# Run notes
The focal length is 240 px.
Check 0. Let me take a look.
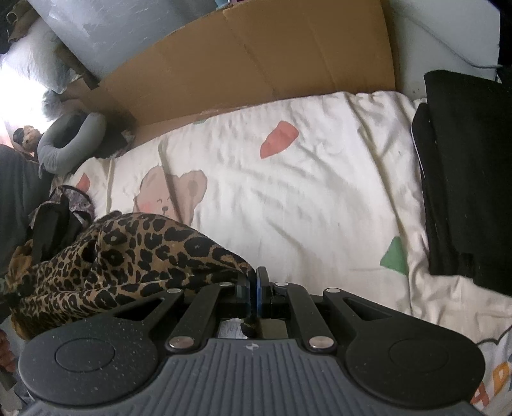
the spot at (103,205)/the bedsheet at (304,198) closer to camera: The bedsheet at (304,198)
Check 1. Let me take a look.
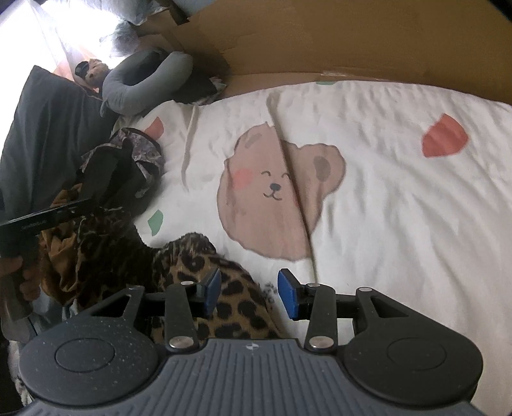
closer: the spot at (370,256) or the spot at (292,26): The spot at (370,256)
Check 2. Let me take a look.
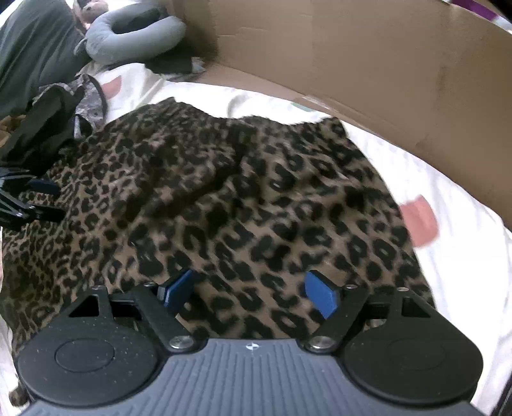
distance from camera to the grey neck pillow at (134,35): 0.388 m
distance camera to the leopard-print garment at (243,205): 0.215 m
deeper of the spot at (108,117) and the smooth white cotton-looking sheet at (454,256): The spot at (108,117)
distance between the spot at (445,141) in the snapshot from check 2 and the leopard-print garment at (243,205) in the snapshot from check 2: 0.243 m
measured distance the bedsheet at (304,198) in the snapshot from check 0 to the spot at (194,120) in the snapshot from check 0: 0.391 m
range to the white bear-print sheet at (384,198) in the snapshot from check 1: 0.207 m
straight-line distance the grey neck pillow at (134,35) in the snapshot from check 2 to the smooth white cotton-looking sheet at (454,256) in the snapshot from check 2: 0.706 m
